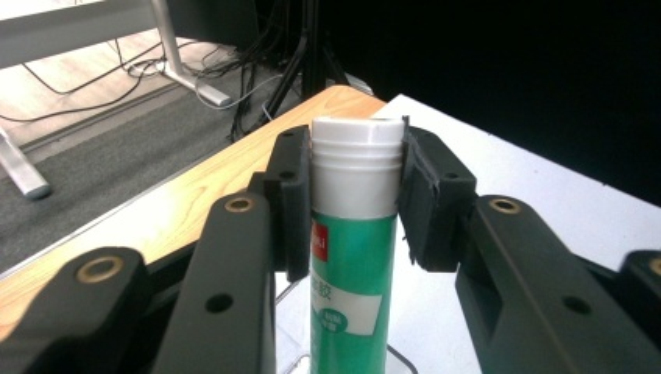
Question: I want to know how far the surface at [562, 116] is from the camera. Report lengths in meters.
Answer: ~0.900 m

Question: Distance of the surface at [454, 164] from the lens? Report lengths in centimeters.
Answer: ~8.6 cm

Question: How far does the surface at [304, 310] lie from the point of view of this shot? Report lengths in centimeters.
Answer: ~23.5 cm

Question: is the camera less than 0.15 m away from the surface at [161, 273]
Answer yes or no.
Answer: yes

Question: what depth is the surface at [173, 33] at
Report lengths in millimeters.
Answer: ~1448 mm

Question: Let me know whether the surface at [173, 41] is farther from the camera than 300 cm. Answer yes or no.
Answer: no

